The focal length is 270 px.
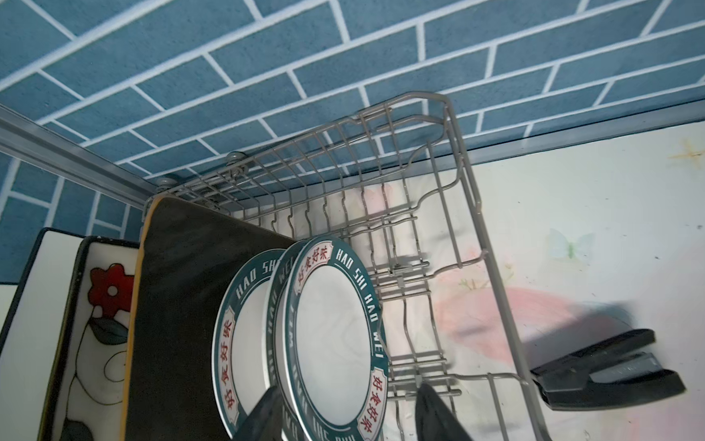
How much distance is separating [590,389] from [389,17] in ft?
1.131

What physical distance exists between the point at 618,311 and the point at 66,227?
635mm

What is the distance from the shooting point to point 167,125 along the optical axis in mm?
324

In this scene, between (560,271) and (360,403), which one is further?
(560,271)

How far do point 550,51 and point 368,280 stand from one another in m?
0.276

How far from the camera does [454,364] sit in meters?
0.288

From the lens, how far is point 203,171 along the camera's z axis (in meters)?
0.410

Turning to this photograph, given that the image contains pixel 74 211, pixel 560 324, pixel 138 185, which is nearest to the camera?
pixel 560 324

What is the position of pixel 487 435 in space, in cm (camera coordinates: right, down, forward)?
(13.5, 20.1, 26.0)

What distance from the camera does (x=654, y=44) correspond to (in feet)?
0.851

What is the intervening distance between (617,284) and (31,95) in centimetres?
61.9

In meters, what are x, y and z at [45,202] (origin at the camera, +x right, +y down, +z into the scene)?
(-0.375, -0.021, 0.324)

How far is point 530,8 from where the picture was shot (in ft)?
0.752

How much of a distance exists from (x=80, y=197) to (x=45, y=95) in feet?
0.431

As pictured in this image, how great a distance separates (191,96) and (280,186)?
163 millimetres

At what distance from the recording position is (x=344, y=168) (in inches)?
15.62

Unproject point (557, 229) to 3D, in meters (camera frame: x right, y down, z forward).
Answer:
(0.227, 0.010, 0.302)

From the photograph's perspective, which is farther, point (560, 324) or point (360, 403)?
point (560, 324)

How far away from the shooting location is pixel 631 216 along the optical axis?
0.287 metres

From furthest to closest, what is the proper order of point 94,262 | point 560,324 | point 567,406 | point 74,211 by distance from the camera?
point 74,211 > point 560,324 > point 567,406 > point 94,262

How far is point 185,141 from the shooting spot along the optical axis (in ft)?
1.146

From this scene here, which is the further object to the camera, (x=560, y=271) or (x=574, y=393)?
(x=560, y=271)

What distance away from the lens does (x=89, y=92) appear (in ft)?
0.910
